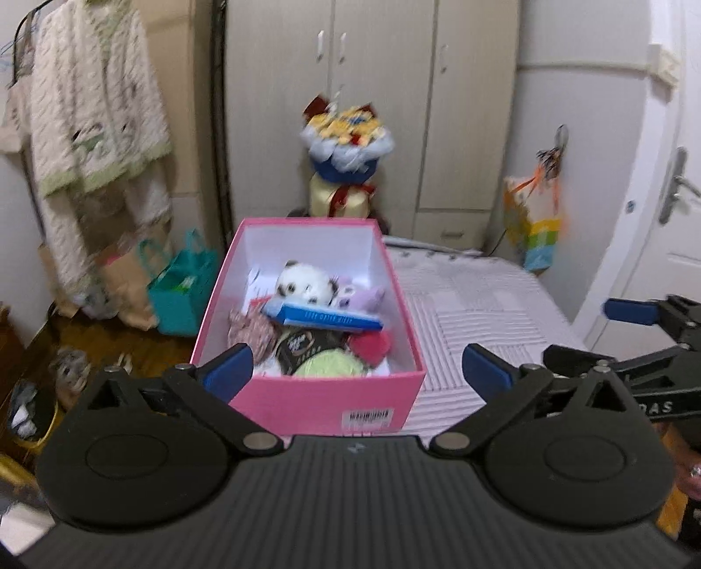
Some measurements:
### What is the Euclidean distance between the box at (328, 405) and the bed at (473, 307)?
Approximately 33.2cm.

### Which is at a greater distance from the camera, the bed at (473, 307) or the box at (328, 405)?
The bed.

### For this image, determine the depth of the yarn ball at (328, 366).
Approximately 30.6cm.

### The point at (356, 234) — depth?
Approximately 50.3cm.

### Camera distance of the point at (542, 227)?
Approximately 83.0cm.

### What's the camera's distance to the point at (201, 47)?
Approximately 94.3cm.

